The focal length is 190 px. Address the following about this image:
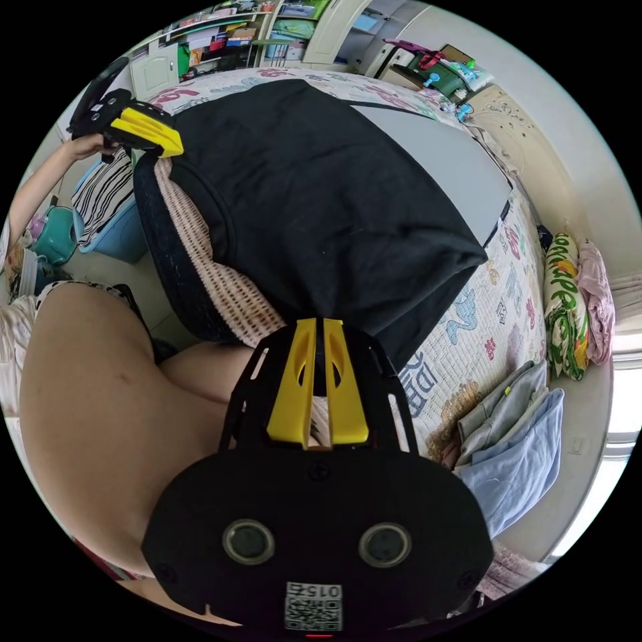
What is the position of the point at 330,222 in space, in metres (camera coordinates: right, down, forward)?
(0.013, -0.158, 0.261)

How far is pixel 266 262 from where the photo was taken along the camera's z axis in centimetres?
23.6

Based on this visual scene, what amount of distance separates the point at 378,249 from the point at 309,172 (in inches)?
6.99

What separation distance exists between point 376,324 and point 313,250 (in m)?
0.139

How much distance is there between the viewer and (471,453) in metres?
0.281

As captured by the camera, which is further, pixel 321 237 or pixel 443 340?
pixel 443 340

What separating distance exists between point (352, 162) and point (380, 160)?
8.2 centimetres

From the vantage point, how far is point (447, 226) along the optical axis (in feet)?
1.089

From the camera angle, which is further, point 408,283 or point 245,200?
point 408,283

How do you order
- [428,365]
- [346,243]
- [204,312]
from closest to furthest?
[204,312] → [346,243] → [428,365]

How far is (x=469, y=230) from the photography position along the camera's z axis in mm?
352

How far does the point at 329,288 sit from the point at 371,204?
0.592 feet

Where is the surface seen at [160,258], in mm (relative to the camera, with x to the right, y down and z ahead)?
(-246, -105, 215)

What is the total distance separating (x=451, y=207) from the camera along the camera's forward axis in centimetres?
34.8

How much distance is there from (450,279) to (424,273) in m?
0.080

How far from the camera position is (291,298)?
242 millimetres

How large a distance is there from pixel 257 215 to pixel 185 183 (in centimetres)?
15.9

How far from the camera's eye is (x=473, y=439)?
0.279m

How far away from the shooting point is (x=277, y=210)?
24.1 centimetres

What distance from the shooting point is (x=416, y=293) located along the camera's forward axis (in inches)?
11.51

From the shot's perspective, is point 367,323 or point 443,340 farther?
point 443,340

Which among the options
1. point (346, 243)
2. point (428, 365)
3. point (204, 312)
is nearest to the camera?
point (204, 312)

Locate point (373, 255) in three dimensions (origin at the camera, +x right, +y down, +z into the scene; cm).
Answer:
(8.1, -11.1, 27.7)
